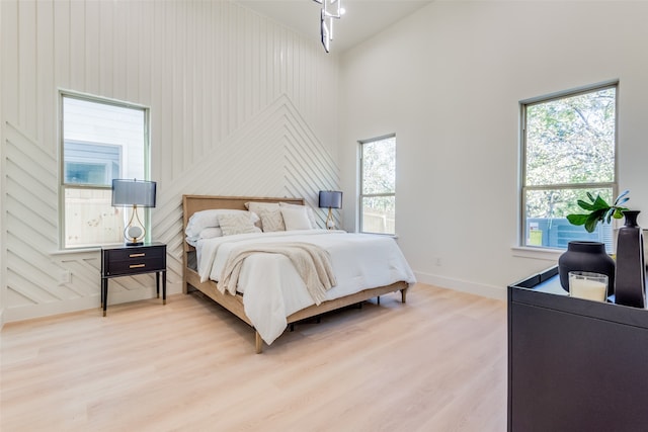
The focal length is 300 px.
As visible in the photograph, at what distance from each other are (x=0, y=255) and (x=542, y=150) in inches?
215

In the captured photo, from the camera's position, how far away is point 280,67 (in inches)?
188

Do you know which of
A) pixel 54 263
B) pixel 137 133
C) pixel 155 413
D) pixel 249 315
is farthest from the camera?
pixel 137 133

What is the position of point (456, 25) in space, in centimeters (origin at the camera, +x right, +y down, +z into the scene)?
(174, -250, 392)

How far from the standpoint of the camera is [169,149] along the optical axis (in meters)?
3.73

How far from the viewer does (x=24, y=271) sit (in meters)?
2.85

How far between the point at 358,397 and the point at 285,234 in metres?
2.18

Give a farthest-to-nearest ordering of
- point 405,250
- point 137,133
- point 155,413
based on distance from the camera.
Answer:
point 405,250, point 137,133, point 155,413

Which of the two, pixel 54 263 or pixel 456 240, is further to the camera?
pixel 456 240

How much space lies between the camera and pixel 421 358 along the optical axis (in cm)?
216

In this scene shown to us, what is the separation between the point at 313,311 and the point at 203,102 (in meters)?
3.14

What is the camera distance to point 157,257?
3260 mm

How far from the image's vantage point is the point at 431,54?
4188 mm

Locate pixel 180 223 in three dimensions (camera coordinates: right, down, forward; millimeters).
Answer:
(-1832, 91, 3816)

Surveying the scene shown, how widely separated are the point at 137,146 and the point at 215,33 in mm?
1882

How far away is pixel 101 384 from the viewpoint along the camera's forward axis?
6.02 feet

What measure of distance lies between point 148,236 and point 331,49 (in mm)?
4403

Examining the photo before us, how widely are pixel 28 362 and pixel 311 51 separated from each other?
209 inches

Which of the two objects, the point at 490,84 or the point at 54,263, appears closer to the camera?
the point at 54,263

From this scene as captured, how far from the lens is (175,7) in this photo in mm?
3721

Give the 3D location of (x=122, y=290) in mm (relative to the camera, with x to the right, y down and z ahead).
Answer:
(-2286, 848, 3377)

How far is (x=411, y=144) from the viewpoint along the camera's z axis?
14.6 feet

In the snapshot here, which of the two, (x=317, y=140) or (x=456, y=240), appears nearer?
(x=456, y=240)
